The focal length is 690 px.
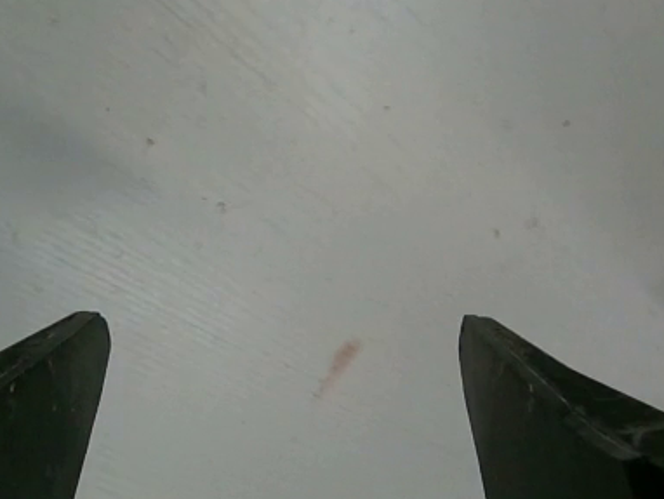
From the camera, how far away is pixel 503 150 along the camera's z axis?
288 mm

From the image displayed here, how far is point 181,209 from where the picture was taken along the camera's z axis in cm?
23.9

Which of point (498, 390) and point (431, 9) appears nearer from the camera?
point (498, 390)

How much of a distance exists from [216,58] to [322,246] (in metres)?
0.08

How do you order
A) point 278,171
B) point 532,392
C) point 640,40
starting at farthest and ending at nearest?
point 640,40
point 278,171
point 532,392

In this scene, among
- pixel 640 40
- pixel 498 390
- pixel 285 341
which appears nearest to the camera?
pixel 498 390

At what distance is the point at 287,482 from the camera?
0.30 m

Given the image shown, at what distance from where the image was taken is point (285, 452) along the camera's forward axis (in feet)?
0.96

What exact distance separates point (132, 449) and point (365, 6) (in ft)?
0.62

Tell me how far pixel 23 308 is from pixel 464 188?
17.6 centimetres

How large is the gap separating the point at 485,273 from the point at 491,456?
0.604 feet

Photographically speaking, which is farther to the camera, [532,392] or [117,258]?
[117,258]

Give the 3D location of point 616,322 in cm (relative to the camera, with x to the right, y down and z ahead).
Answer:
(14.4, 3.7, 35.1)

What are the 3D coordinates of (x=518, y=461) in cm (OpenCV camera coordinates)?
(3.0, 3.4, 11.0)

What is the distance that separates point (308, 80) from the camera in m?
0.24

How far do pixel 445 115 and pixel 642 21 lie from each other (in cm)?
10.2

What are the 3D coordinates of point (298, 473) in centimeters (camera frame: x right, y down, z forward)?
(-1.5, 9.8, 29.8)

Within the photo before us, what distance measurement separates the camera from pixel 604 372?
36.0cm

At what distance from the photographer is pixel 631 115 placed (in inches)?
12.25

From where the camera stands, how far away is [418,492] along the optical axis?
332mm

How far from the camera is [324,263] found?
270 mm

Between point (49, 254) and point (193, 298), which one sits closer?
point (49, 254)

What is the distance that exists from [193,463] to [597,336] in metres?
0.21
